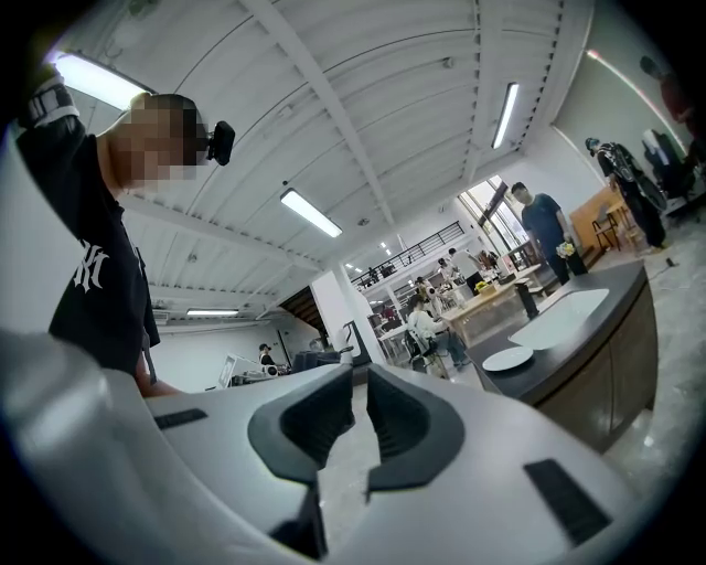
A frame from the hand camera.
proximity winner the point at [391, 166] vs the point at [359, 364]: the point at [391, 166]
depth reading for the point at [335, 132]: 1.44 m
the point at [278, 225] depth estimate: 2.34 m
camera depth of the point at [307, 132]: 1.32 m
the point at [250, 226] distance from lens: 2.10 m
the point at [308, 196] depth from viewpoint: 2.12 m
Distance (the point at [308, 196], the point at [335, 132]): 0.92 m
